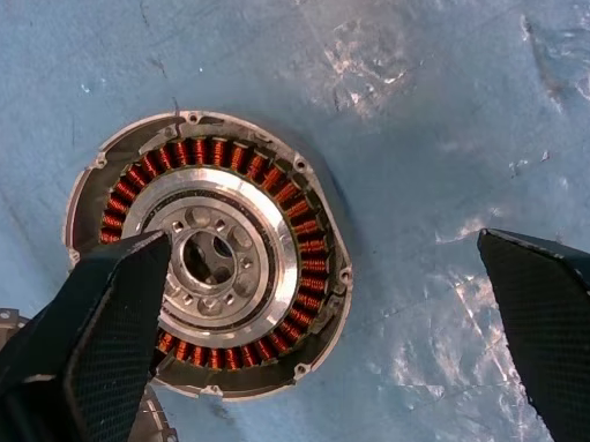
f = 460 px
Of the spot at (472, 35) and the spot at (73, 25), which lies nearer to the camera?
the spot at (472, 35)
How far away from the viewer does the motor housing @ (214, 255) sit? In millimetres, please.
148 millimeters
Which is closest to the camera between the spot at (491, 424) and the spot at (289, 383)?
the spot at (289, 383)
